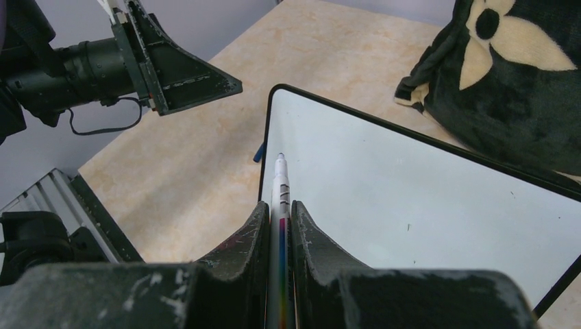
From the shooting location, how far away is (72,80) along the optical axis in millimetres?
280

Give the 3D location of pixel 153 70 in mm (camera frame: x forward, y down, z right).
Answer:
(265, -86, -123)

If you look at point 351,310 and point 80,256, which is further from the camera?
point 80,256

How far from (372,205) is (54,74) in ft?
1.069

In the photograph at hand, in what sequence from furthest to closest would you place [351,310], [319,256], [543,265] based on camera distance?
[543,265], [319,256], [351,310]

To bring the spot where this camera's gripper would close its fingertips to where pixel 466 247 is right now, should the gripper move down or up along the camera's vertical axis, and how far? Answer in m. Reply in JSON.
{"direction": "down", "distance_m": 0.045}

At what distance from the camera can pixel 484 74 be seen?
0.350 m

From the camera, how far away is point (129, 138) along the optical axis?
2.111ft

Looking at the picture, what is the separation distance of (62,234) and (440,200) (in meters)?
0.458

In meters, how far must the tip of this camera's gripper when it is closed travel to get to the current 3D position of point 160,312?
0.119

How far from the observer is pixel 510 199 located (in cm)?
20.9

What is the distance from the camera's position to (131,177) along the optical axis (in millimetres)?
576

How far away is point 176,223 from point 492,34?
504 millimetres

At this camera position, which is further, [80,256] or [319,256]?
[80,256]

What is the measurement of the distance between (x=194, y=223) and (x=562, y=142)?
1.625 feet

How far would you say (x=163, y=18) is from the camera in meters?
0.666

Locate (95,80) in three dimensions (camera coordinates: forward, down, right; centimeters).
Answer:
(28.5, -8.3, -19.0)

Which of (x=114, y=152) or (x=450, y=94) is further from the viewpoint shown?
(x=114, y=152)

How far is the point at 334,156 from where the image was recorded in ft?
1.003

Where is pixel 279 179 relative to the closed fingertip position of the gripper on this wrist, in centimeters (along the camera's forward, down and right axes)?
(1.8, -1.3, -0.3)

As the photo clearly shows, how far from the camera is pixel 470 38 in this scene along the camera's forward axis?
357 mm

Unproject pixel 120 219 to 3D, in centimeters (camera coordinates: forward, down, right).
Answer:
(52.4, 9.5, -30.3)

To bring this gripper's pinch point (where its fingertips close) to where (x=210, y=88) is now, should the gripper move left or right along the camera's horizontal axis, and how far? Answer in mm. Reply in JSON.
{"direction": "left", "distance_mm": 76}

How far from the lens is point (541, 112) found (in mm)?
314

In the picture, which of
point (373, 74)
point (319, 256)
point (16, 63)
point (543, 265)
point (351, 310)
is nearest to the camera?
point (351, 310)

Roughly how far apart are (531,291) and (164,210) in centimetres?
49.5

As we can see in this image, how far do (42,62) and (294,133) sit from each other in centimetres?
24.5
